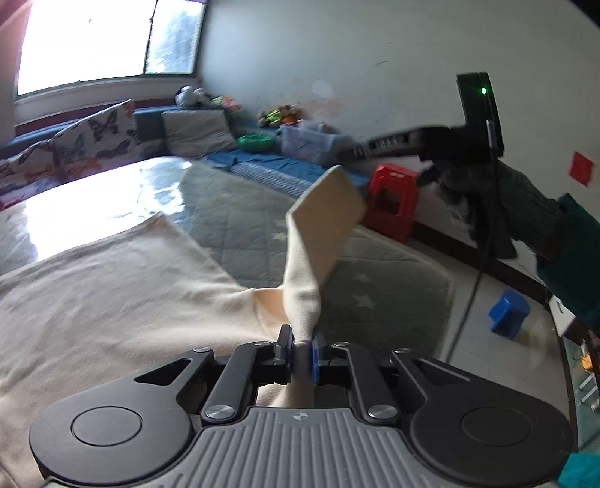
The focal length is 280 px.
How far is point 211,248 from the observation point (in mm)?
296

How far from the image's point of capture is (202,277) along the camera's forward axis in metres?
0.256

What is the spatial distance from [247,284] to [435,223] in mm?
1902

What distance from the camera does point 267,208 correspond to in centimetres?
40.8

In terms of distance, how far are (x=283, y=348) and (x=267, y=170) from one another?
5.237ft

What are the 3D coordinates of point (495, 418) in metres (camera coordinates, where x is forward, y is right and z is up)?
(0.049, 0.049, -0.039)

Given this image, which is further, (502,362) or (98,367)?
(502,362)

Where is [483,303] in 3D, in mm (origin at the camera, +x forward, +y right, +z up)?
(1498, 1171, -247)

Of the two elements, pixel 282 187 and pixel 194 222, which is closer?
pixel 194 222

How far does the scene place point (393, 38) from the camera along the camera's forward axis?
1366mm

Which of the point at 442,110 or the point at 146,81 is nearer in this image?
the point at 442,110

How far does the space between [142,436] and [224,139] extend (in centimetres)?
219.4

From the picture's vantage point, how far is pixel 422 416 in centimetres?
5.6

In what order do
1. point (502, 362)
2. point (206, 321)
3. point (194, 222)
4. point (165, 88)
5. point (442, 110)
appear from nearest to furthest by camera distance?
point (206, 321) → point (194, 222) → point (502, 362) → point (442, 110) → point (165, 88)

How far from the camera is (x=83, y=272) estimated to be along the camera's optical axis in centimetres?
22.0

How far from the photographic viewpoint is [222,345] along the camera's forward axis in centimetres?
18.9

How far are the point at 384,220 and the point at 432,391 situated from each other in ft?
5.615

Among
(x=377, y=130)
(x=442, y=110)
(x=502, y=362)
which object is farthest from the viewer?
(x=377, y=130)

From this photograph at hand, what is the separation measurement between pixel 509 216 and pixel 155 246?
0.360m

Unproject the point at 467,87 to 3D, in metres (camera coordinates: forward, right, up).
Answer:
(0.161, 0.134, 0.143)

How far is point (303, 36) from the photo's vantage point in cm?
166.1

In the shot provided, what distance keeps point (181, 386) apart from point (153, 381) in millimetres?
13

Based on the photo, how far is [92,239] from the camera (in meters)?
0.269
